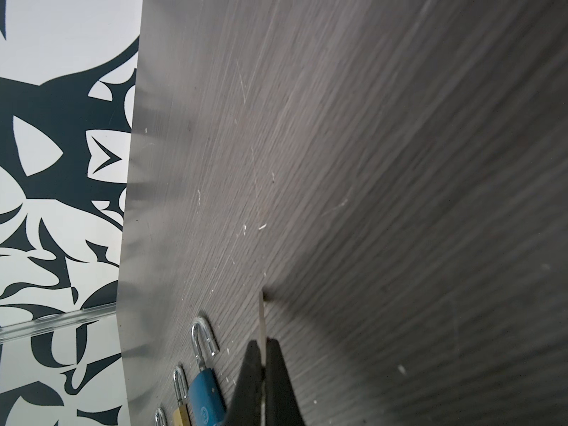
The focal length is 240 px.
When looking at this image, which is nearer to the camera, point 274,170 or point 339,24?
point 339,24

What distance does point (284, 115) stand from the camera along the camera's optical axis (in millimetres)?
114

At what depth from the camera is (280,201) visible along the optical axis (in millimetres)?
119

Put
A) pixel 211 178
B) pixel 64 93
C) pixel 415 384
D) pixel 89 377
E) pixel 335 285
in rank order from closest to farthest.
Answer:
pixel 415 384 → pixel 335 285 → pixel 211 178 → pixel 64 93 → pixel 89 377

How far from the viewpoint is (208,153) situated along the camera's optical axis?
17.7cm

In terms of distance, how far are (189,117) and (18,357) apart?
0.950 m

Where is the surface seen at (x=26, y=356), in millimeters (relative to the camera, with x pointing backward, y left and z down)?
(-639, 770, 403)

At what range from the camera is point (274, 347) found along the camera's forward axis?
85 mm

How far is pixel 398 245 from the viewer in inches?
3.08

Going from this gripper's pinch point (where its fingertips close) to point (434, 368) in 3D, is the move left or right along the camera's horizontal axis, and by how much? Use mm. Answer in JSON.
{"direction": "right", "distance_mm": 52}

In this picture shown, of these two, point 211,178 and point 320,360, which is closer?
point 320,360

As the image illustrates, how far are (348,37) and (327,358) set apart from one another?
116 millimetres

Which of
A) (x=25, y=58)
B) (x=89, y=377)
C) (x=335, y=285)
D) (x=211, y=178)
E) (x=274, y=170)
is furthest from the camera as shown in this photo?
(x=89, y=377)

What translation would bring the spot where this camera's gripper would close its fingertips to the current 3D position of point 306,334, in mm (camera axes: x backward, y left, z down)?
(-15, -19, 0)

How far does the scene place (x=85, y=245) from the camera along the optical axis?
59.5 cm

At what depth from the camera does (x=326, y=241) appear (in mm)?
99

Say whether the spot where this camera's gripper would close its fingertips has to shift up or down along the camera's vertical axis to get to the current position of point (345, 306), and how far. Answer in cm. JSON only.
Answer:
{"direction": "up", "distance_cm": 1.8}

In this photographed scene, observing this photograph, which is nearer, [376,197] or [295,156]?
[376,197]

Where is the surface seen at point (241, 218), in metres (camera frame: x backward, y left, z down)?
(-0.147, 0.028, 0.003)

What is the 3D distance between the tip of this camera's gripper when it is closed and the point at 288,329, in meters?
0.026

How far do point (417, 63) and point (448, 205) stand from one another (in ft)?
0.128

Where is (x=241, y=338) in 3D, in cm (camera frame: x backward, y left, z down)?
(-15.1, 2.8, 7.6)

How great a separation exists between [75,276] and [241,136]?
0.806 meters

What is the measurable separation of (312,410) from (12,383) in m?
0.982

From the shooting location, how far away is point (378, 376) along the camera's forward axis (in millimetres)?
84

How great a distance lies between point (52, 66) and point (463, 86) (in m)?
0.532

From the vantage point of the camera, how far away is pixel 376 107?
8.2cm
